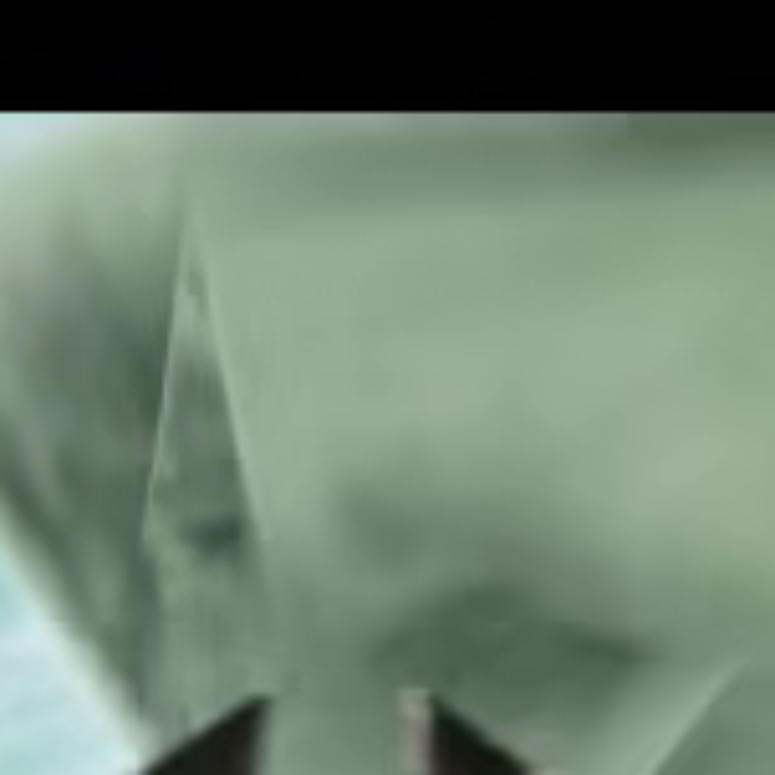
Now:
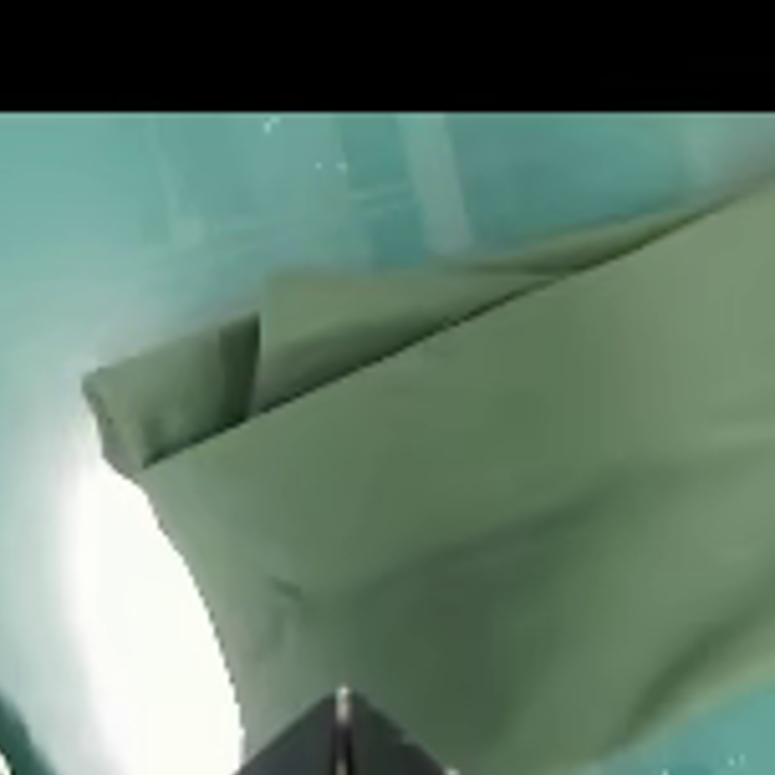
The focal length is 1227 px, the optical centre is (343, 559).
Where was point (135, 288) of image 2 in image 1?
out of view
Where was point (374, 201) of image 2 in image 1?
out of view
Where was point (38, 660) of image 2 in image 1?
out of view
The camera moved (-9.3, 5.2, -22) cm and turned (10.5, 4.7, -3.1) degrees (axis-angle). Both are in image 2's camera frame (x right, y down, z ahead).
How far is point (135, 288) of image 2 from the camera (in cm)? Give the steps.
In image 1: out of view, so can't triangulate
Depth by eye: about 46.2 cm
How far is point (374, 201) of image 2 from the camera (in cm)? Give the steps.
In image 1: out of view, so can't triangulate
Depth by eye: about 46.1 cm
